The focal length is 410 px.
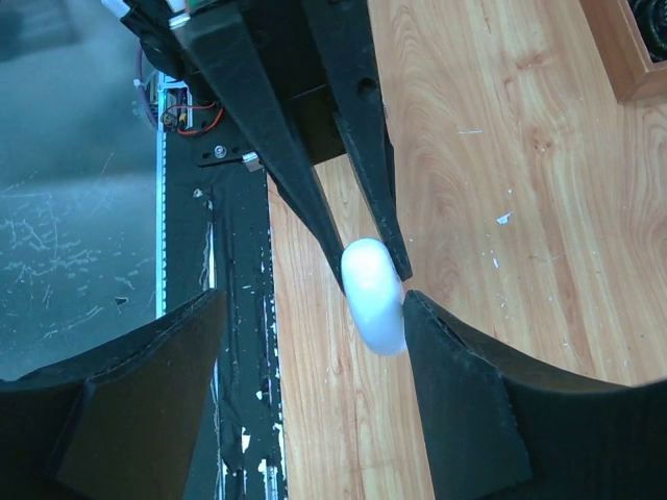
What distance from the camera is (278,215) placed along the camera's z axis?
41.9 cm

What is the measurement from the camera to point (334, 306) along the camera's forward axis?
15.27 inches

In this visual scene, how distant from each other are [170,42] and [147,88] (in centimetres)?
18.8

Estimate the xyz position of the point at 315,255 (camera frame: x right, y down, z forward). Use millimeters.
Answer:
(-15, 8, 403)

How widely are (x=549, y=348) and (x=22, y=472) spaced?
1.221ft

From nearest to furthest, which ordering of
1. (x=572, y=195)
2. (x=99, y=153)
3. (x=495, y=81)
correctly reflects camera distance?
(x=572, y=195), (x=495, y=81), (x=99, y=153)

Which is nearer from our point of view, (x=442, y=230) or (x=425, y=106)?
(x=442, y=230)

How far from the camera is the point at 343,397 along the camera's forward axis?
0.37m

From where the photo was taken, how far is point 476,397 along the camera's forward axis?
79 mm

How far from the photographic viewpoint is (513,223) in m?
0.37

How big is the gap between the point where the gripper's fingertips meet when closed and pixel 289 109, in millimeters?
75

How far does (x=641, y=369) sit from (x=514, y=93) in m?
0.27

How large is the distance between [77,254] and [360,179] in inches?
16.36

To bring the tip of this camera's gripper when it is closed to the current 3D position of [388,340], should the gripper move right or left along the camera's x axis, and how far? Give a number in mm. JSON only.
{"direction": "right", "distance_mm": 29}

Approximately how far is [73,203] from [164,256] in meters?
0.14

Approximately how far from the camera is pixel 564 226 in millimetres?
363

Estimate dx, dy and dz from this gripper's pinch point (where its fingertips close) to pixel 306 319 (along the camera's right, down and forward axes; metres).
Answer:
(-0.016, 0.050, 0.241)

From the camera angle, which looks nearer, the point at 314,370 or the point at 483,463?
the point at 483,463

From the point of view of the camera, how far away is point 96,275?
443 mm

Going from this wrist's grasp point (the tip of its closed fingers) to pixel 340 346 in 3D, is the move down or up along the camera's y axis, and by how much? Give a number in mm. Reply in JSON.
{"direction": "down", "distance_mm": 73}

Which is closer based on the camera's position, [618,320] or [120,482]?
[120,482]

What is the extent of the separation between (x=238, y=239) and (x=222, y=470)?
0.22 m

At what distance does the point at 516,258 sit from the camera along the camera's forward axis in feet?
1.20

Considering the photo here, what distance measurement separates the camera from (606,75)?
38.5cm

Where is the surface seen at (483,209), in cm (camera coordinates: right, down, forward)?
(14.3, -3.5, 38.0)

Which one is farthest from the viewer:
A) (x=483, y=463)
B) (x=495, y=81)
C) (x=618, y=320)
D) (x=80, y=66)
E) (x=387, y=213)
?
(x=80, y=66)

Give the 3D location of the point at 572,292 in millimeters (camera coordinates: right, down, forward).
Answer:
(211, 39, 349)
